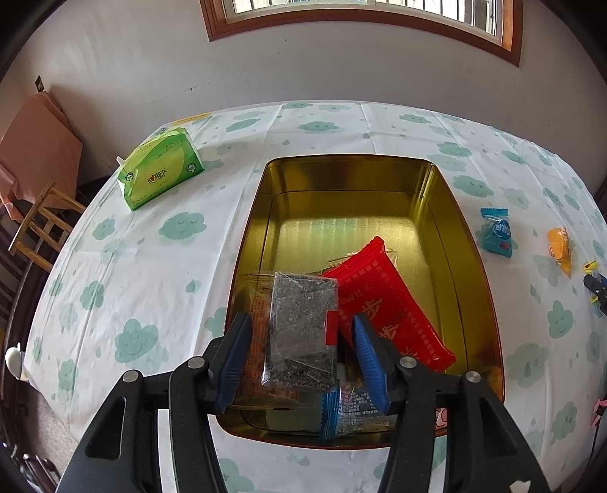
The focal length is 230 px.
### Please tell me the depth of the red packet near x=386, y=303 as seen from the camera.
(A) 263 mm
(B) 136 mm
B

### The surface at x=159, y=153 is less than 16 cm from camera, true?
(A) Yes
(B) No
B

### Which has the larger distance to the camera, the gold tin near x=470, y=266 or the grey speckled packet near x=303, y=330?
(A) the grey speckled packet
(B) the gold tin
B

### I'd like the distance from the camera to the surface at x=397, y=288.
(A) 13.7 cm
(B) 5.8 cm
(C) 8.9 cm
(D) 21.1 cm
A

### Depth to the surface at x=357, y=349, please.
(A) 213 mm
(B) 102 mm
B

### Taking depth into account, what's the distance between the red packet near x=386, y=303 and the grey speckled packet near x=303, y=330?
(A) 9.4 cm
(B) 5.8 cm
B

